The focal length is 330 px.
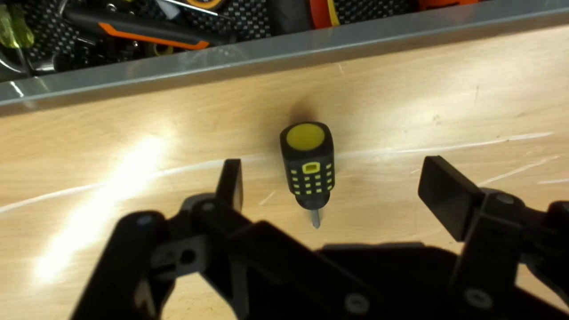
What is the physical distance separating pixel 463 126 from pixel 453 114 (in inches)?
0.59

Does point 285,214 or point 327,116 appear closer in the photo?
point 327,116

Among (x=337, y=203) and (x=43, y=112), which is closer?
(x=43, y=112)

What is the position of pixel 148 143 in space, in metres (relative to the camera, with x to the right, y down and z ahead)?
(-0.095, -0.012, 0.226)

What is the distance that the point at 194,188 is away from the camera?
253mm

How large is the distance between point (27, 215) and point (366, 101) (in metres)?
0.276

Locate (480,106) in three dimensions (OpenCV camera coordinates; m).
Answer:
(0.135, -0.039, 0.227)

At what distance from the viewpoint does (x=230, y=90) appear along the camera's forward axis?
20.6 centimetres

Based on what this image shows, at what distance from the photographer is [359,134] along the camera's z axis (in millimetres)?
234

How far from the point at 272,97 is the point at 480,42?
13.1 cm

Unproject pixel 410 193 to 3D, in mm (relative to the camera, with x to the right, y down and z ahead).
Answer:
(105, 27, 276)

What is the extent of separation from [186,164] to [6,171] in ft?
0.415

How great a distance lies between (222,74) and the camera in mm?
206

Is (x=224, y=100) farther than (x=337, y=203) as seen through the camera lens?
No

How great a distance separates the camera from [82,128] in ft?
0.707

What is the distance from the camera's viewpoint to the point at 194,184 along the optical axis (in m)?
0.250

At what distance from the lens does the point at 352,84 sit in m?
0.209

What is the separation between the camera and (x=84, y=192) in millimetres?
249

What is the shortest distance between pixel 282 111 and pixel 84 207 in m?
0.177

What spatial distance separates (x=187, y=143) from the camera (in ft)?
0.747
